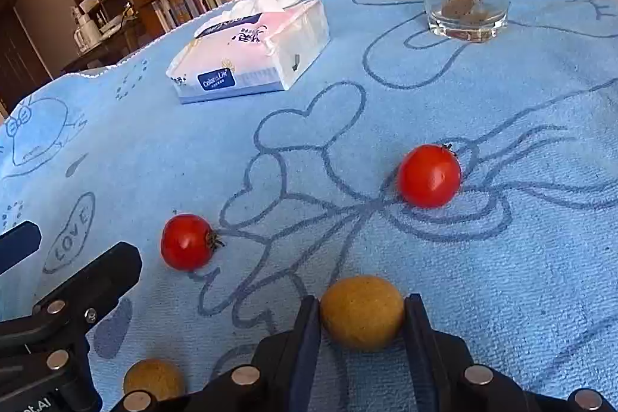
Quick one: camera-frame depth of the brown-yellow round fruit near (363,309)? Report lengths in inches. Around 4.3 in.
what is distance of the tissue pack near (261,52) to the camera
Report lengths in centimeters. Around 23.9 cm.
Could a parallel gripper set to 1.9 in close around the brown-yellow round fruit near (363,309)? Yes.
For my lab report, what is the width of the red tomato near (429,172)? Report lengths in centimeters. Around 2.7 cm.
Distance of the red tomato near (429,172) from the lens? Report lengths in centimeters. Around 15.0 cm.
